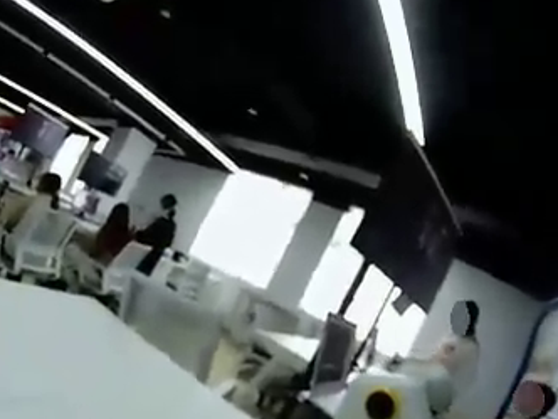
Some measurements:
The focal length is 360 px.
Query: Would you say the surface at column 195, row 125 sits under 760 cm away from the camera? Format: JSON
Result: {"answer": true}
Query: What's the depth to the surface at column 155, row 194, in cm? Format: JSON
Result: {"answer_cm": 639.8}
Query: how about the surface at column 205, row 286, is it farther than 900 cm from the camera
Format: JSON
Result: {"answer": false}
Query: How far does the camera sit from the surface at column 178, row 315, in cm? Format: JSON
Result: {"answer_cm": 114.6}
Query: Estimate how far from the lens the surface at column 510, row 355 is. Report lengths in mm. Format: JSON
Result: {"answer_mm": 3657}
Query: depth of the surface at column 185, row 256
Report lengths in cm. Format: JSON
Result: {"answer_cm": 489.4}
